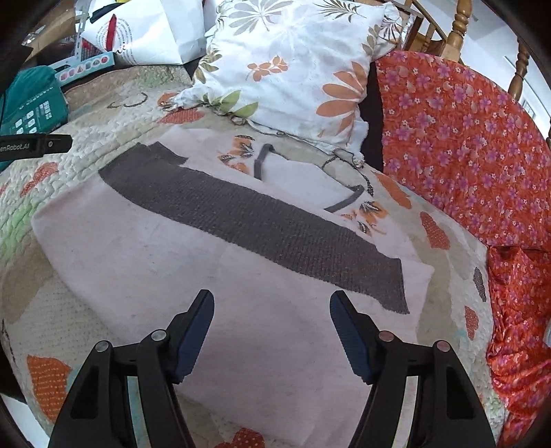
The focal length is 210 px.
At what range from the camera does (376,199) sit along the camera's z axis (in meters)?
0.316

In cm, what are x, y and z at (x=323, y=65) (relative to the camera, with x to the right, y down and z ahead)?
(9.4, -31.1, 28.3)

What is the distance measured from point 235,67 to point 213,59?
8.7 cm

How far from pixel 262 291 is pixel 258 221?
2.83 inches

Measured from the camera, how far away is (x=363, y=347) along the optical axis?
6.7 centimetres

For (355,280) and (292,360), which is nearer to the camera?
(292,360)

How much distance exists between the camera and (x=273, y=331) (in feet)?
0.452

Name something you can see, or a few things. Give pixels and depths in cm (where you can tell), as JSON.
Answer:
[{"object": "quilted bedspread", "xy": [103, 114]}, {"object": "orange flowered cloth", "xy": [464, 148]}, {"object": "small pale pink garment", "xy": [193, 275], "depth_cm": 15.5}, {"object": "dark grey ribbed band", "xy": [261, 227]}, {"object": "floral pillow", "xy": [293, 65], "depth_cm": 30.2}]

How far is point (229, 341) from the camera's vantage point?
4.98 inches

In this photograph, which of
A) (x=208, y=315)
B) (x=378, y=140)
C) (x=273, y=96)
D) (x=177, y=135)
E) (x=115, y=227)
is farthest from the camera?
(x=378, y=140)

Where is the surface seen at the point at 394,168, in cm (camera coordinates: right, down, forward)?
(29.0, -16.2, 42.3)

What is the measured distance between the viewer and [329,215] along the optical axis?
0.236 meters

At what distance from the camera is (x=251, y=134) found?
35.3 cm

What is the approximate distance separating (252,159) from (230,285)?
0.637 feet

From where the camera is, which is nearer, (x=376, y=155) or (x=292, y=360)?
(x=292, y=360)

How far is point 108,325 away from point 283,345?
14.3 cm

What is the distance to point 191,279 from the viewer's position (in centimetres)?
15.3

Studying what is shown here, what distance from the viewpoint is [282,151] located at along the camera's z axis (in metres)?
0.336
